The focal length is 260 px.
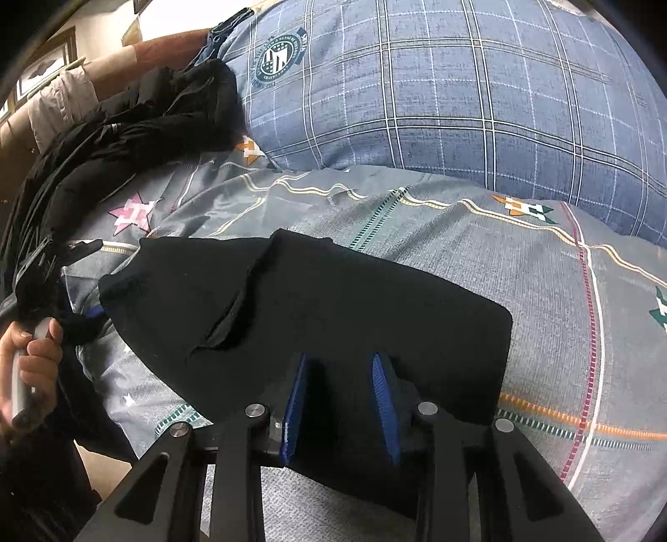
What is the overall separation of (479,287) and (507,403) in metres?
0.091

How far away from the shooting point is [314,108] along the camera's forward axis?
38.9 centimetres

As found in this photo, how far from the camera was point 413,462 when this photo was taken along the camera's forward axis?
62 mm

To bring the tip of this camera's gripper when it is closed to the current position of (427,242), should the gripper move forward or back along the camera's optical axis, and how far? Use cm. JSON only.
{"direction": "forward", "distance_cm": 8.7}

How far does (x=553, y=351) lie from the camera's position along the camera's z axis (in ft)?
0.408

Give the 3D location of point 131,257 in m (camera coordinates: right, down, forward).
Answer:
(-0.305, -0.052, 0.291)

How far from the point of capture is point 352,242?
0.756ft

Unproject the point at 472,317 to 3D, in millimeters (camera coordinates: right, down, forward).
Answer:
(72, 13, 123)

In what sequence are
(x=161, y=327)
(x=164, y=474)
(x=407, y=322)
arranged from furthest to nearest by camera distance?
(x=161, y=327)
(x=407, y=322)
(x=164, y=474)

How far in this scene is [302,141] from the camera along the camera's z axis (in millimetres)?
437

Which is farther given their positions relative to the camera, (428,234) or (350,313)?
(428,234)

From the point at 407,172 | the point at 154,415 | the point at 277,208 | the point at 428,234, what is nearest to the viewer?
the point at 154,415

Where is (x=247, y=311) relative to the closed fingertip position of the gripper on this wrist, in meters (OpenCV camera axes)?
(-0.059, -0.024, 0.034)

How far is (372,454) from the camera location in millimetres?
113

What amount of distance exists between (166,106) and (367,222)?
45.0 centimetres

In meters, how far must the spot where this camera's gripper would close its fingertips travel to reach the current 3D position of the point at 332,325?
0.021

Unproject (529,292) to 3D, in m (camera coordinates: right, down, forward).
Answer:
(0.151, 0.000, 0.160)

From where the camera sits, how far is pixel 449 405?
0.104 metres

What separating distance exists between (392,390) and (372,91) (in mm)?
448

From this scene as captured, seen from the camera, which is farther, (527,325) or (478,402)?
(527,325)

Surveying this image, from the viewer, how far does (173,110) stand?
316mm

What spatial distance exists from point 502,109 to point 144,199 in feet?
1.971

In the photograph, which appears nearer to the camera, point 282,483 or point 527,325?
point 282,483

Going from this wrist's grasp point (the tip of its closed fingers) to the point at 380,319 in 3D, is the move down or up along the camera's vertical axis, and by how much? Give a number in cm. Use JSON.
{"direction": "up", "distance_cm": 2.2}

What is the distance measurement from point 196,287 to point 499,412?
0.797 feet

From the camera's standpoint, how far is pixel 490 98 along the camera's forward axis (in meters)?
0.253

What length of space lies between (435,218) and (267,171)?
1.218ft
